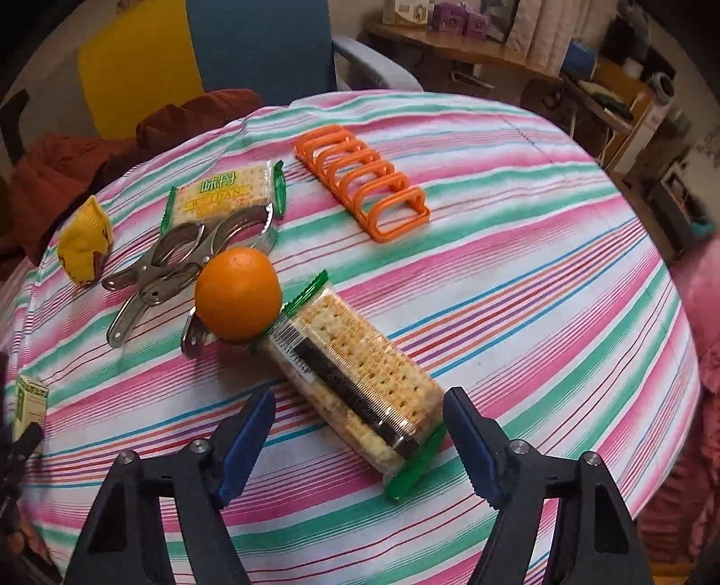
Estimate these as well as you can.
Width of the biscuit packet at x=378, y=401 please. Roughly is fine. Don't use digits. Forty-eight millimetres
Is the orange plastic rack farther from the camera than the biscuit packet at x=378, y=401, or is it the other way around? The orange plastic rack
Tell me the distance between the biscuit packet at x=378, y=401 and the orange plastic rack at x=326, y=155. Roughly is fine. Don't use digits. One hundred eighty-six millimetres
